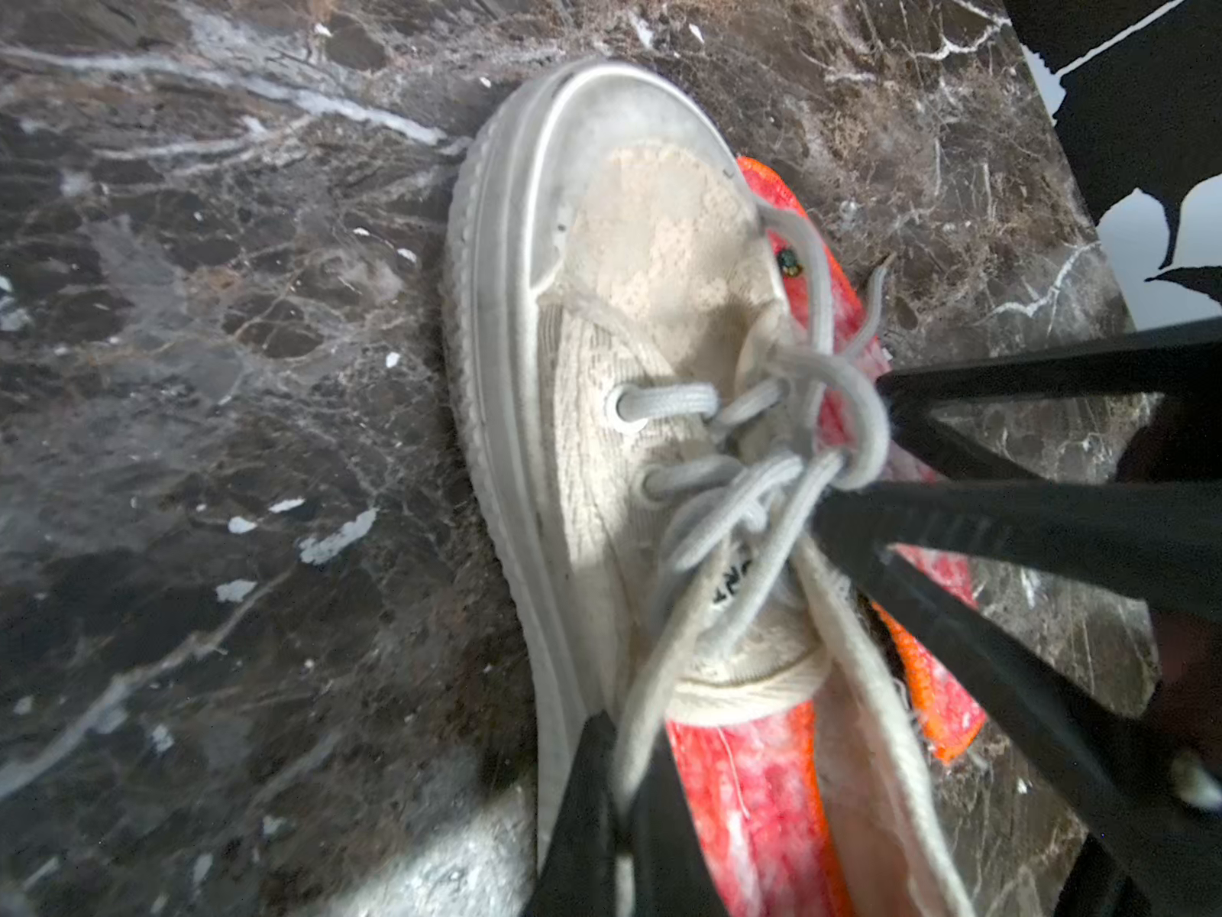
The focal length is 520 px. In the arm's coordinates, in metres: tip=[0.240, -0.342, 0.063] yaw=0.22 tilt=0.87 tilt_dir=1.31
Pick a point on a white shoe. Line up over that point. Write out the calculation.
White shoe: pixel (642, 377)
Spot straight below the gripper: (524, 696)
Gap right in the picture ≈ 0.002 m
Gap up in the picture ≈ 0.062 m
Picture right, in the arm's axes = (cos(yaw), sin(yaw)) = (cos(0.22), sin(0.22)) = (0.976, 0.218)
Picture up, in the arm's axes = (-sin(yaw), cos(yaw)) = (-0.218, 0.976)
Move = gap right × picture right + gap up × picture up = 0.002 × (0.976, 0.218) + 0.062 × (-0.218, 0.976) = (-0.012, 0.061) m
New position = tip + move = (0.240, -0.342) + (-0.012, 0.061) = (0.228, -0.281) m
Distance to move = √((-0.012)² + 0.061²) = 0.062 m
Already lined up (within 0.02 m)? 0.062 ≥ 0.02, so no
